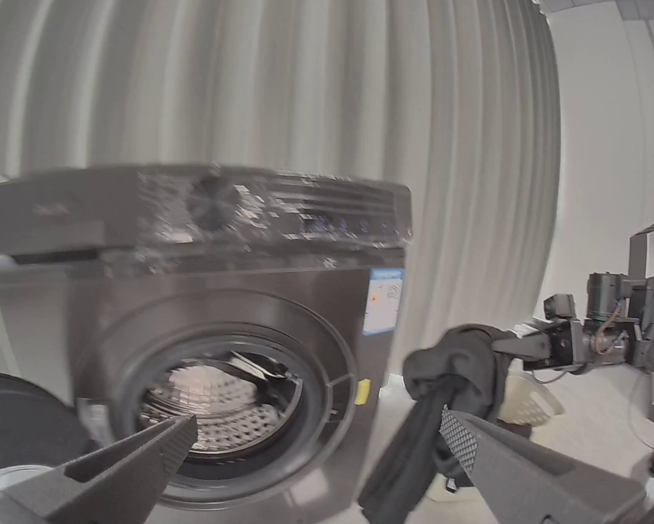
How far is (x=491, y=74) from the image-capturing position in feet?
3.547

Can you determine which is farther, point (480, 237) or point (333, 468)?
point (480, 237)

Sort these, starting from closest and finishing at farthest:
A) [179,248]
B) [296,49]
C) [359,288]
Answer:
1. [179,248]
2. [359,288]
3. [296,49]

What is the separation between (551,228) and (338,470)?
234.7 centimetres

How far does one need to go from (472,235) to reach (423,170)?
1.568 ft

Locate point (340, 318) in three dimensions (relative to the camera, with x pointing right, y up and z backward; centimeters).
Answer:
(2.0, -8.4, -38.6)

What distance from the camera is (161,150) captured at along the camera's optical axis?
0.589 meters

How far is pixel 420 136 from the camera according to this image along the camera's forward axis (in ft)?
3.045

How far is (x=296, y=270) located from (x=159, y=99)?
2.064 feet

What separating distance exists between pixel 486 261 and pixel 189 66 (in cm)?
151.8

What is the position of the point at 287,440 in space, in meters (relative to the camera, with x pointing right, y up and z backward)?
(-0.075, -0.346, -0.442)

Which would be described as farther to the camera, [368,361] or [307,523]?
[307,523]

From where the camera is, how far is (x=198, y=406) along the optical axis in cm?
56.3

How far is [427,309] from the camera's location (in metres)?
1.152

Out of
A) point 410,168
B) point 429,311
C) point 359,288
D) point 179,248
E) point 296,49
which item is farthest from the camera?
point 429,311

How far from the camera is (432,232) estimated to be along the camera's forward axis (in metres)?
1.096

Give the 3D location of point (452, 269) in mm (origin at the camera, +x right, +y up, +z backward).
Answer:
(606, -30, -1210)

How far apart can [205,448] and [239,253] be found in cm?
43.6

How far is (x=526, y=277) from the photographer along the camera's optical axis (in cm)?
165.7

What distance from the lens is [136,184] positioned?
242 millimetres

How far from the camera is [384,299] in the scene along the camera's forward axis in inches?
16.29

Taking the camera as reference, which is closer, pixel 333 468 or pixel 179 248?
pixel 179 248

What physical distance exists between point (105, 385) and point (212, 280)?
21.3cm
